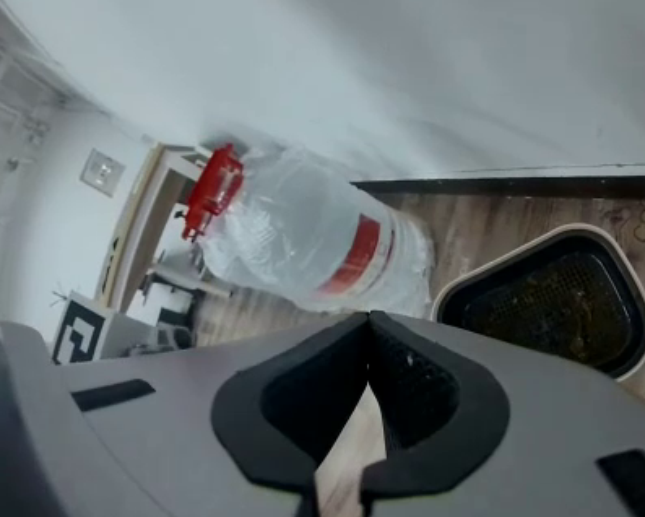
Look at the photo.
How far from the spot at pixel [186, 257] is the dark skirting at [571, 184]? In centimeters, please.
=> The estimated distance from the spot at pixel [186, 257] to the dark skirting at [571, 184] is 382.1 centimeters.
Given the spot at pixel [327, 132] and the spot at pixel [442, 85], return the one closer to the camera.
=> Of the spot at pixel [327, 132] and the spot at pixel [442, 85], the camera is closer to the spot at pixel [442, 85].
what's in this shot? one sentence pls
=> A gripper's black fingers are in the foreground, with a clear plastic-wrapped container with a red top and a black tray with a pale rim beyond them, next to a white wall.
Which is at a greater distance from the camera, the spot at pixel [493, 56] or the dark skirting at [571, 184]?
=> Comparing the dark skirting at [571, 184] and the spot at pixel [493, 56], the more distant object is the dark skirting at [571, 184].
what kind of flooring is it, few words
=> Wood-look floor
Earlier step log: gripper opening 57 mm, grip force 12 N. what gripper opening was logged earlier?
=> 57 mm
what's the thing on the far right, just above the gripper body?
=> Black tray with a pale rim
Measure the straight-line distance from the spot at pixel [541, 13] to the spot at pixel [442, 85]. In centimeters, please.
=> Straight-line distance, the spot at pixel [541, 13] to the spot at pixel [442, 85]: 15.4 centimeters.
